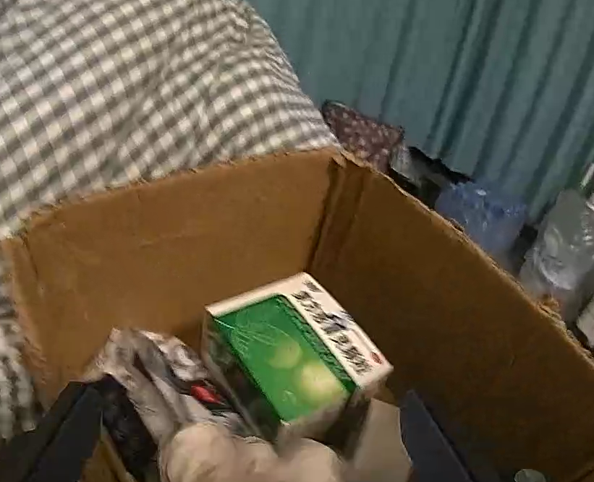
> How far are the spot at (26, 2) and the spot at (571, 222) from each other (meters)?
1.67 meters.
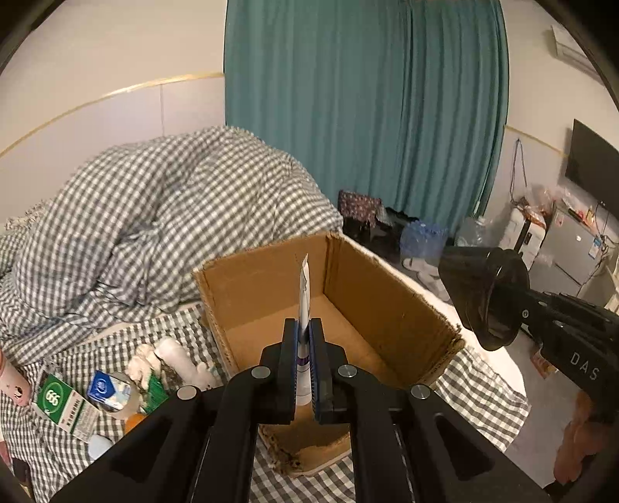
> How far are the spot at (119, 129) and the spot at (340, 384) from each other (meters)?
1.31 meters.
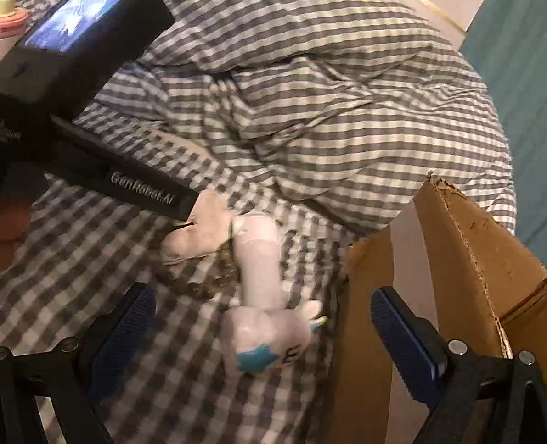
> How far are the spot at (236, 179) and the spot at (286, 146) from each other (meters)?
0.07 meters.
